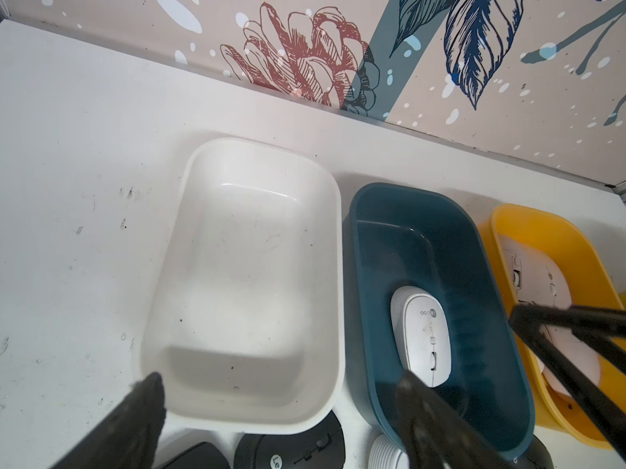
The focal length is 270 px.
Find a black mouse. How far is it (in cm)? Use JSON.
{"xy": [311, 452], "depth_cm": 21.9}
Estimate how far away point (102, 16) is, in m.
0.40
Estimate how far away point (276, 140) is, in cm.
39.1
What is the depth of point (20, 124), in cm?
30.9
